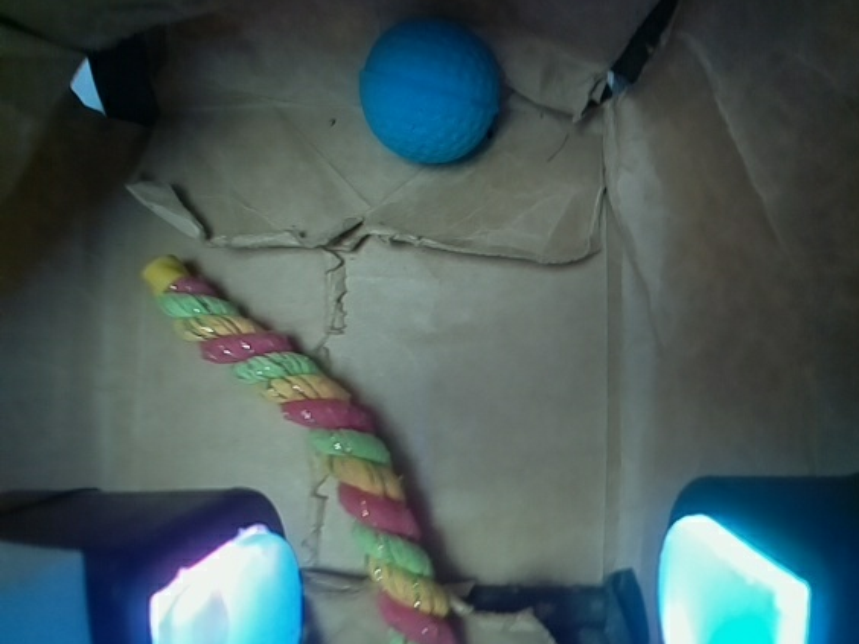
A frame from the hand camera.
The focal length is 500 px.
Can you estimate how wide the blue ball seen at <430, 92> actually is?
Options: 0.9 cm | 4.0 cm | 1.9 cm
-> 4.0 cm
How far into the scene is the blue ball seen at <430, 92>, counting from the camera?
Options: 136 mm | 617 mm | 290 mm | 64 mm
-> 136 mm
